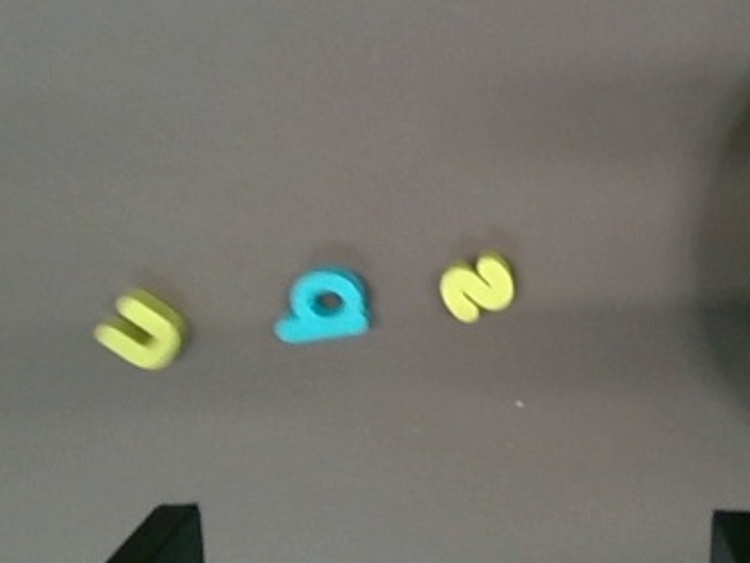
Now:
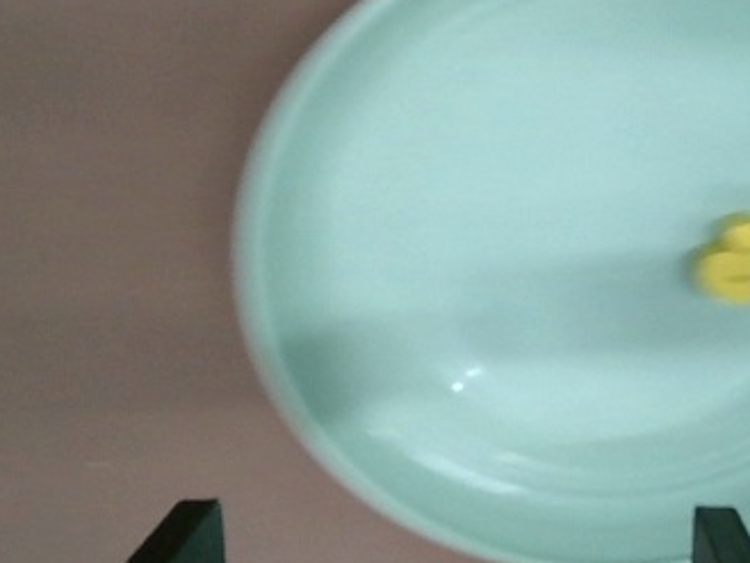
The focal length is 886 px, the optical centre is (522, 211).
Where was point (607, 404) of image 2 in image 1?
out of view
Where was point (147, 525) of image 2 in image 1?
[546, 465]
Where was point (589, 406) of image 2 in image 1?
out of view
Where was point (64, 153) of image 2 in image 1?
[589, 117]
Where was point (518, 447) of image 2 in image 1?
out of view
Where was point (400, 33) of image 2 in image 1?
out of view
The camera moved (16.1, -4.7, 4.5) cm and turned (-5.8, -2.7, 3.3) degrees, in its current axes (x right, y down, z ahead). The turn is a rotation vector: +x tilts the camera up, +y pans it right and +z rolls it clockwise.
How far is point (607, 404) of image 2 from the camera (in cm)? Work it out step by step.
In image 1: out of view, so can't triangulate
Depth by eye ≈ 27.5 cm
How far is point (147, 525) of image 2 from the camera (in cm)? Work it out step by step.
In image 1: (546, 465)
Lens distortion: small
Without the rotation = (546, 465) rotated by (5.8, 2.7, -3.3) degrees = (599, 368)
Shift in x = 599 − 147 = 452 px
Pixels from centre = 599 − 522 = 77 px
Depth = (focal length × move right − pixels from centre × move ahead) / shift = (886 × 16.1 − 77 × 4.5) / 452 = (14264.6 − 346.5) / 452 = 13918.1 / 452 = 30.8 cm
